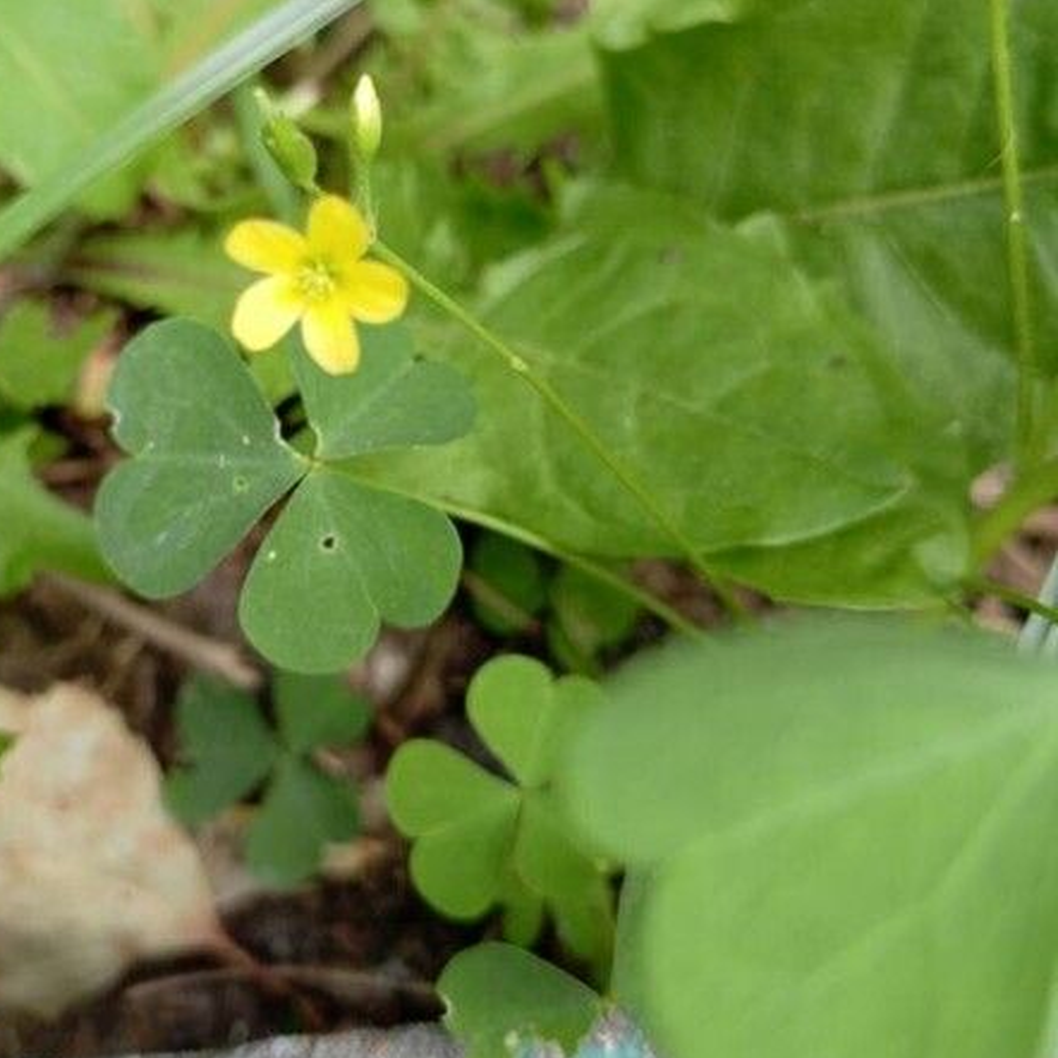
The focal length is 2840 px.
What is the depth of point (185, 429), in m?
0.165
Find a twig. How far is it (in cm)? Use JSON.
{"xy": [166, 633], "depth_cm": 20.9}
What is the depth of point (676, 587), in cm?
21.2
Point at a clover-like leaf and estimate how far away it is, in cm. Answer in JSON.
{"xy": [250, 470], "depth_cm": 16.4}
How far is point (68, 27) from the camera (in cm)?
19.9
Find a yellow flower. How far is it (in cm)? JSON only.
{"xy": [312, 283], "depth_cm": 16.1}
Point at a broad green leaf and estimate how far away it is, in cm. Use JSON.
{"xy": [697, 415], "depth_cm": 18.1}
